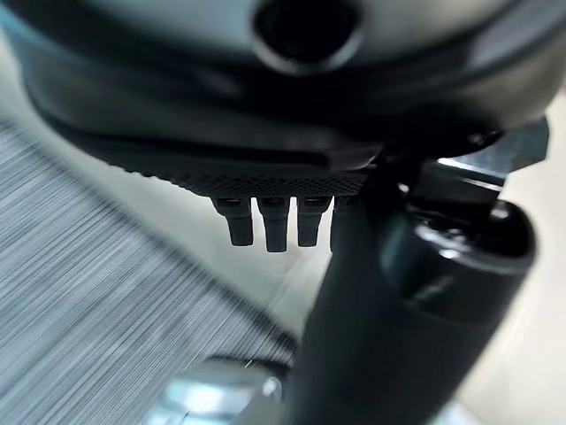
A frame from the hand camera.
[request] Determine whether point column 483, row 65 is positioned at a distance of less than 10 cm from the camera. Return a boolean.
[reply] True
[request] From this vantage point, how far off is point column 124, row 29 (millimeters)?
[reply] Depth: 46 mm.
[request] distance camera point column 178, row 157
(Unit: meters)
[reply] Approximately 0.068 m.
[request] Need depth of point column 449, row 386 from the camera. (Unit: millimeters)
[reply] I'd say 79 mm.
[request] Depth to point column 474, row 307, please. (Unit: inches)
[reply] Somewhere near 2.5 in.
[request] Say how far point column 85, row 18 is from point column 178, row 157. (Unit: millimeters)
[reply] Roughly 30 mm in a straight line.
